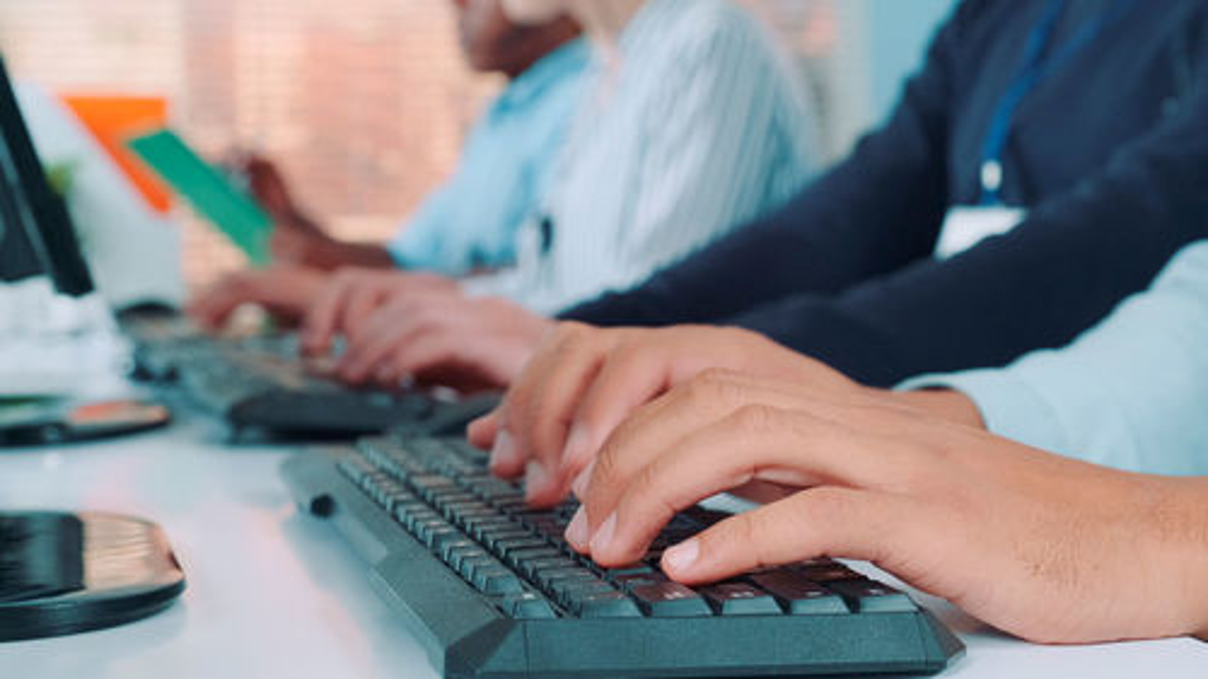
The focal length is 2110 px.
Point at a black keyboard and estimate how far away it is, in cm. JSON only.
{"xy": [573, 602], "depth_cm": 74.2}
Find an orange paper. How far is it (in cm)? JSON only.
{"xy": [119, 129], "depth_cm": 202.2}
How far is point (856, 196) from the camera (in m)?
1.455
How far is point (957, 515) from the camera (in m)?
0.773
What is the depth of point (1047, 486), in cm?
79.1
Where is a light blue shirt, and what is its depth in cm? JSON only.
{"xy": [498, 172], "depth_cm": 236.2}
